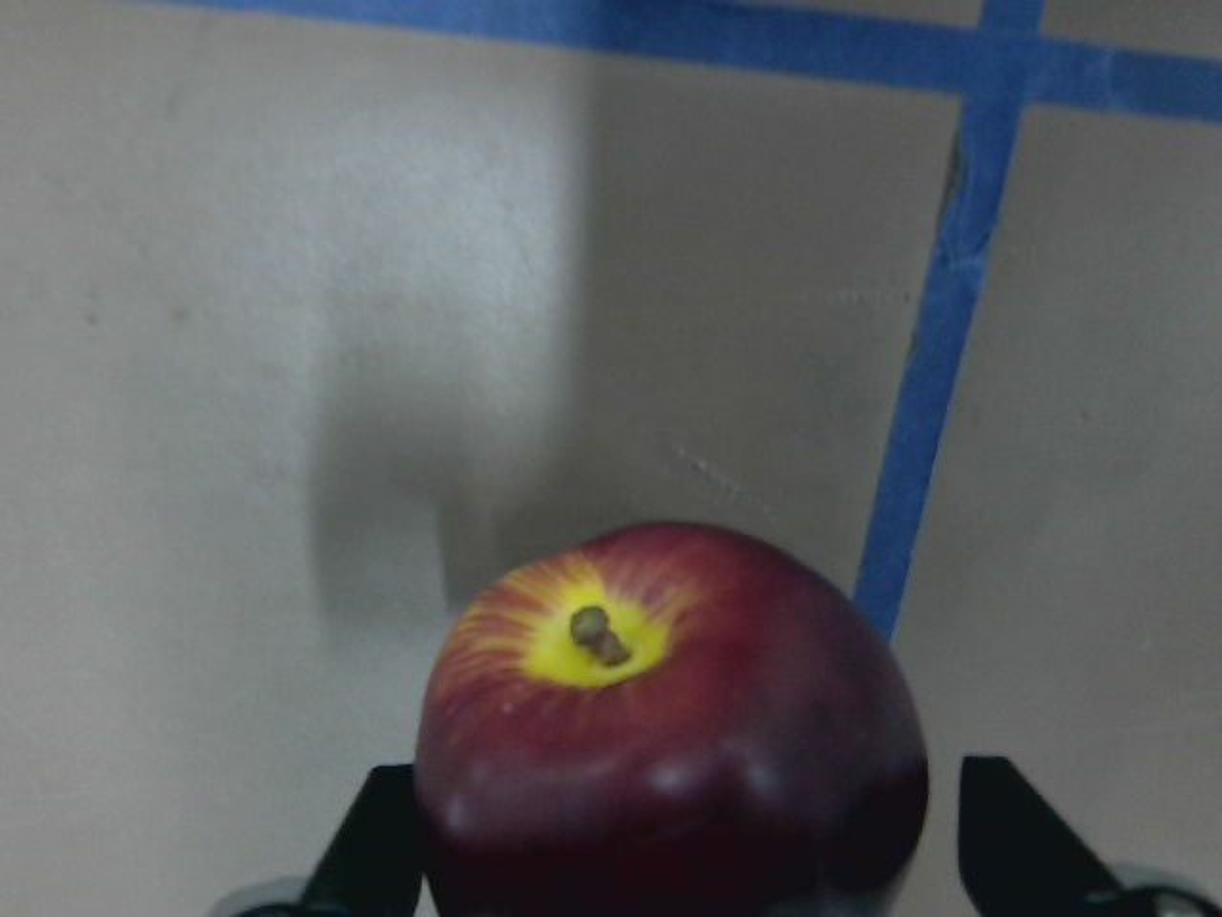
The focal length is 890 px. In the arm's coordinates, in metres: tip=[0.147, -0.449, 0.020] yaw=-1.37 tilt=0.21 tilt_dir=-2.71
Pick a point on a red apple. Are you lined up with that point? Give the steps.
Red apple: pixel (669, 726)
Where the gripper would land: (670, 703)
Offset right in the image: about -0.005 m
Offset up in the image: about 0.030 m (measured parallel to the ground, though from here the point appears below the landing spot)
Image right, in the arm's axes = (cos(yaw), sin(yaw)) = (cos(-1.37), sin(-1.37)) = (0.199, -0.980)
Image up, in the arm's axes = (-sin(yaw), cos(yaw)) = (0.980, 0.199)
Move = offset right * image right + offset up * image up = -0.005 * (0.199, -0.980) + 0.030 * (0.980, 0.199) = (0.028, 0.011) m
Goal = tip + move = (0.147, -0.449) + (0.028, 0.011) = (0.175, -0.438) m
Distance to move = sqrt(0.028^2 + 0.011^2) = 0.030 m
Lined up (within 0.02 m)? 0.030 >= 0.02, so no
